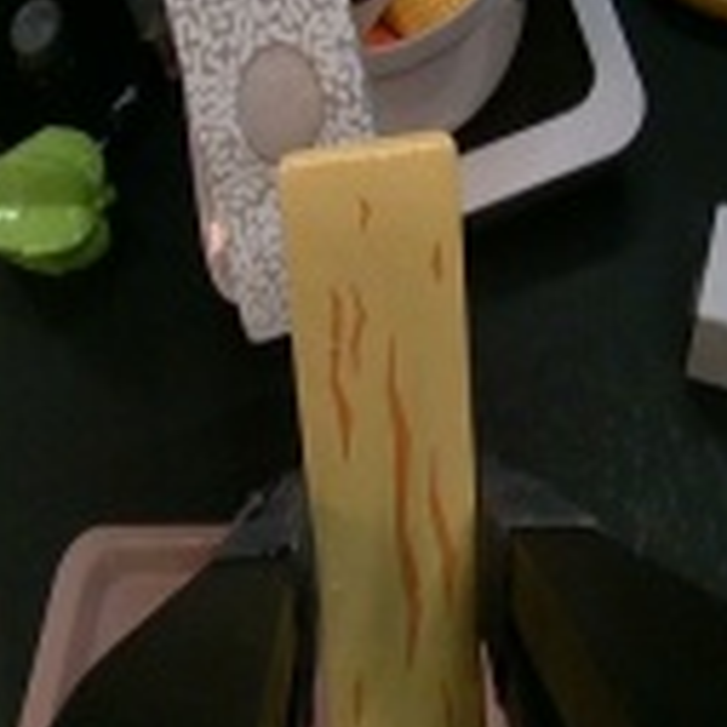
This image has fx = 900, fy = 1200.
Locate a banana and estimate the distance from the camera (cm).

I can't find the banana in this picture.

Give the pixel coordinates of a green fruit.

(x=31, y=208)

